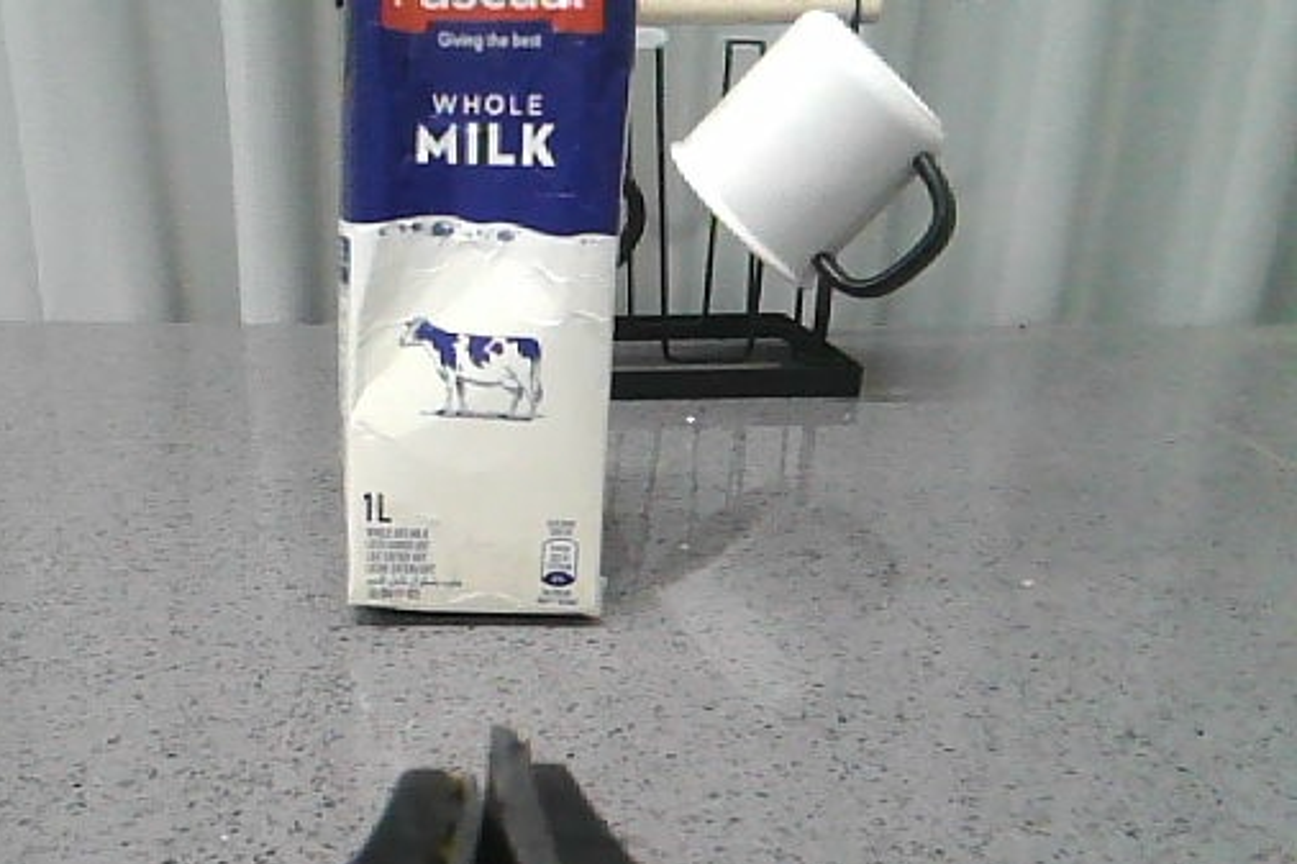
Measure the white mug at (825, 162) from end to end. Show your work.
Real span ≈ 11.1 cm
Endpoints: (743, 80), (926, 263)
Apparent span = √((926 − 743)² + (263 − 80)²) = 259 px
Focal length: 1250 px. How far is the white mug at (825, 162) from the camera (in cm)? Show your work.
Distance = focal length × real span ÷ apparent span = 1250 × 11.1 ÷ 259 = 53.6 cm
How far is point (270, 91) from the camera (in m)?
0.702
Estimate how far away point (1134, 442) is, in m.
0.531
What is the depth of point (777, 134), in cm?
52.8
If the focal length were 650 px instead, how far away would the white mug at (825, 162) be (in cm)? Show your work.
Distance = focal length × real span ÷ apparent span = 650 × 11.1 ÷ 259 = 27.9 cm
